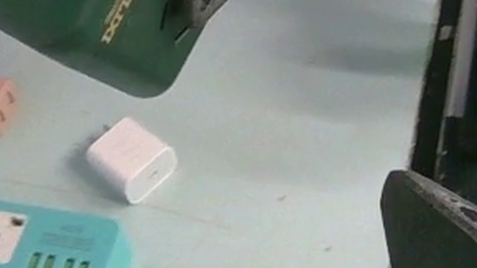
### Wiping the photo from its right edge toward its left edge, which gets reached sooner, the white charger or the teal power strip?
the white charger

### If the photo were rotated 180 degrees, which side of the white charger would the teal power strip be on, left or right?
right

